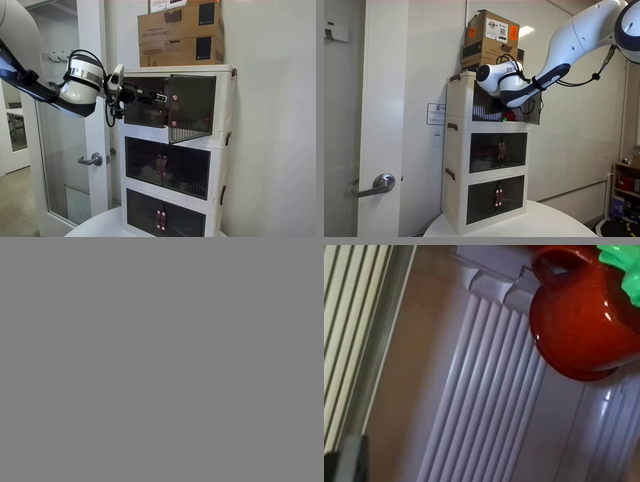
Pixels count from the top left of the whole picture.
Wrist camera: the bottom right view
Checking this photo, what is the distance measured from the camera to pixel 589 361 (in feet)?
1.337

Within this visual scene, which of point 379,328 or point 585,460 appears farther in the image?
point 585,460

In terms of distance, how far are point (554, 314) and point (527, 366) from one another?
8.0cm

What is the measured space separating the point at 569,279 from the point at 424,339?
11.4 cm

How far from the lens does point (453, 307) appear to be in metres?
0.408

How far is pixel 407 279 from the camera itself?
0.330 meters

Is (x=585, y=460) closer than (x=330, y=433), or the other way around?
(x=330, y=433)

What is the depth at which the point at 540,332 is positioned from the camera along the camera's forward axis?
426 millimetres

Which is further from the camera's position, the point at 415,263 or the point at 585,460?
the point at 585,460

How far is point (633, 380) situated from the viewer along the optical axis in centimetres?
50.5

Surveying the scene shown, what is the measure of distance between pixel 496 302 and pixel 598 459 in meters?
0.204

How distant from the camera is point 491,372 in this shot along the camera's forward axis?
457 millimetres

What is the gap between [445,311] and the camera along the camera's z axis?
1.318 ft

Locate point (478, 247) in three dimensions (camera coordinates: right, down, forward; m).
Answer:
(-0.003, -0.086, 0.394)

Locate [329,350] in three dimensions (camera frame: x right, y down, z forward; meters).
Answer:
(-0.087, -0.008, 0.287)

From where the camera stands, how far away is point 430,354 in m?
0.407

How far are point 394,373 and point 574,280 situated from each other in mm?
145

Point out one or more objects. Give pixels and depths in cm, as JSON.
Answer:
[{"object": "red mug", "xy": [586, 323], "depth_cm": 38.6}]
